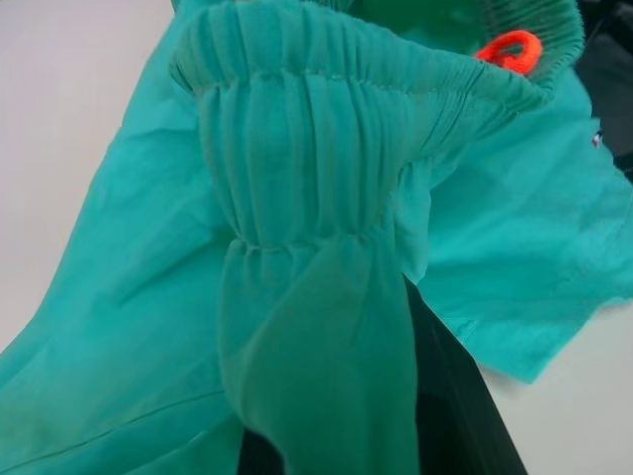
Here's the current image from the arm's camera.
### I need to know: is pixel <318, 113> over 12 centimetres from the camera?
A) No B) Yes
A

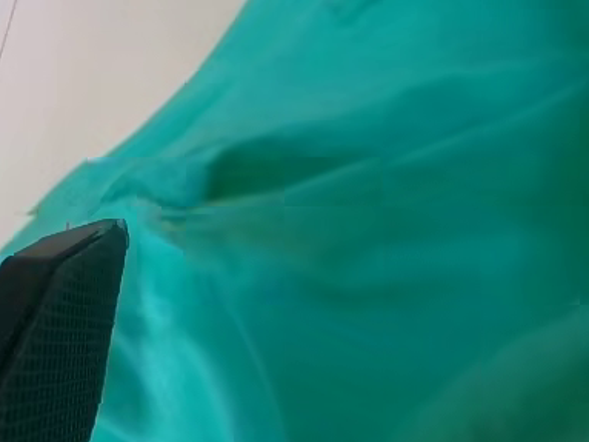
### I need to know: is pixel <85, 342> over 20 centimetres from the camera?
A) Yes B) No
B

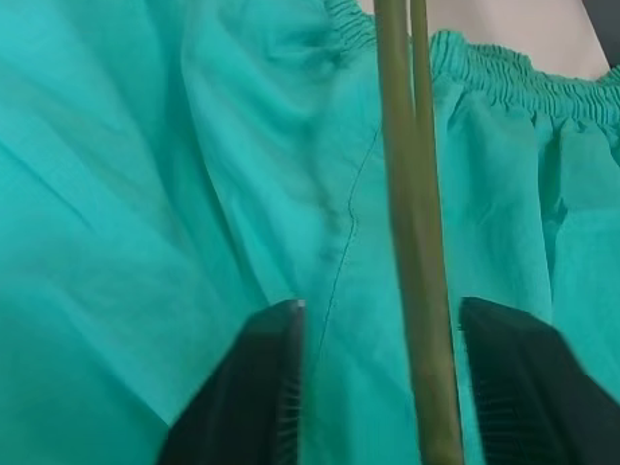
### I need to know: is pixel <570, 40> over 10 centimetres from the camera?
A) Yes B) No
A

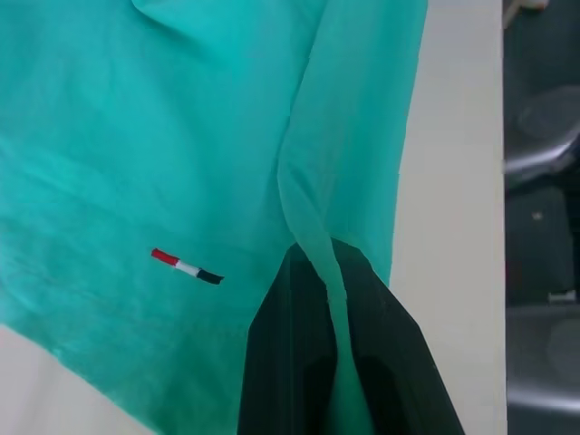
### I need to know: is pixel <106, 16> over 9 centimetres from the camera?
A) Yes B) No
A

